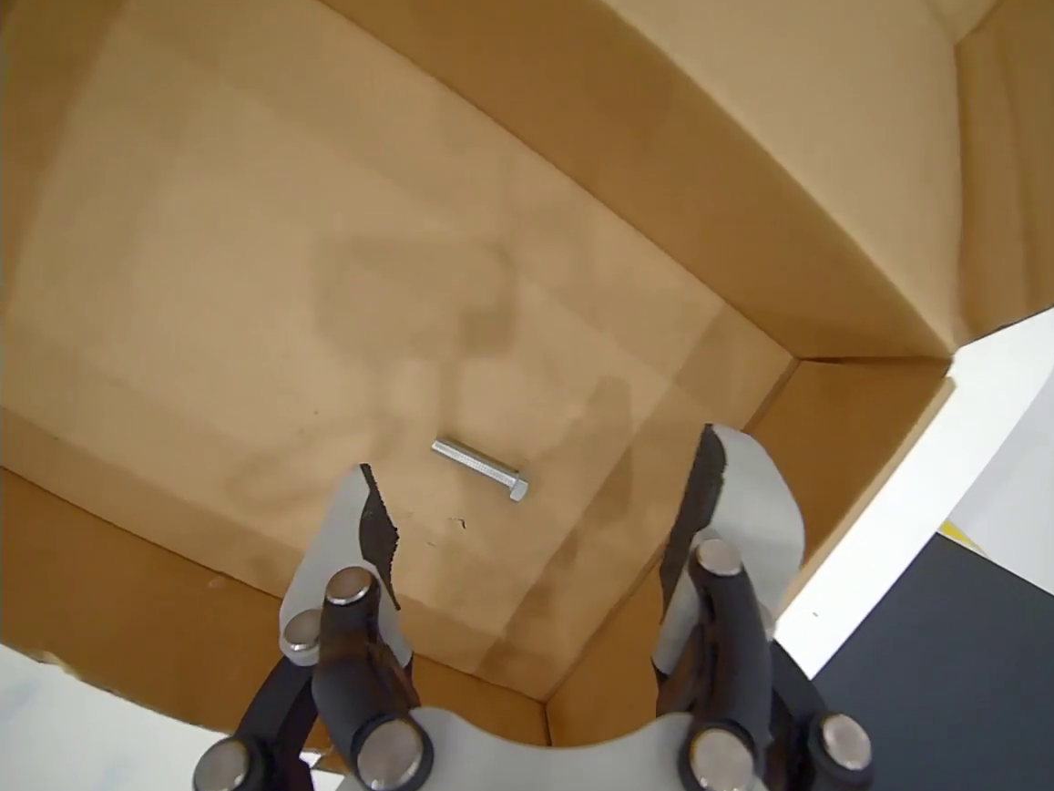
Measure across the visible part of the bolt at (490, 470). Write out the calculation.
Actual span ≈ 4.0 cm
Endpoints: (438, 438), (526, 493)
Span in the image = √((526 − 438)² + (493 − 438)²) = 104 px
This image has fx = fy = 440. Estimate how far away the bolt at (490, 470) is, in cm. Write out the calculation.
Depth = focal length × actual span ÷ span in the image = 440 × 4.0 ÷ 104 = 16.9 cm
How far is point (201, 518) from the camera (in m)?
0.17
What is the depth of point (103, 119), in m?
0.13
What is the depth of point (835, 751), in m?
0.07
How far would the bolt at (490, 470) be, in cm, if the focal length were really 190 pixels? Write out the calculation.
Depth = focal length × actual span ÷ span in the image = 190 × 4.0 ÷ 104 = 7.3 cm
